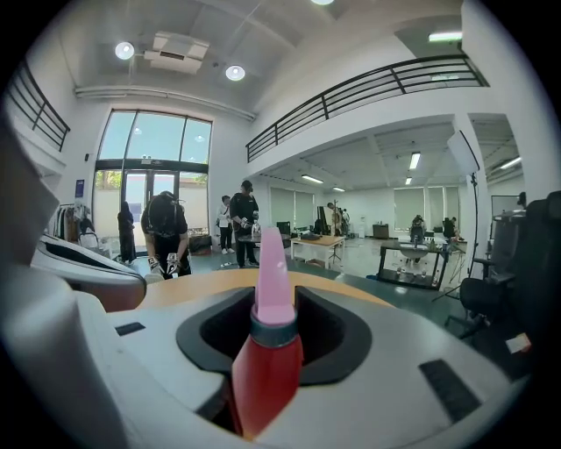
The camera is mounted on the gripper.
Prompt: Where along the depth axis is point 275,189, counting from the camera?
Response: 480.9cm

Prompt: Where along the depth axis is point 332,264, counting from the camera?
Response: 283.8cm

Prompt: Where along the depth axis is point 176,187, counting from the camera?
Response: 288.2cm

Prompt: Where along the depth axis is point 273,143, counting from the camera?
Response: 303.6cm

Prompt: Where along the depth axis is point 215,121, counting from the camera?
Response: 313.7cm

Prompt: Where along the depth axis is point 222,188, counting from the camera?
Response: 351.4cm

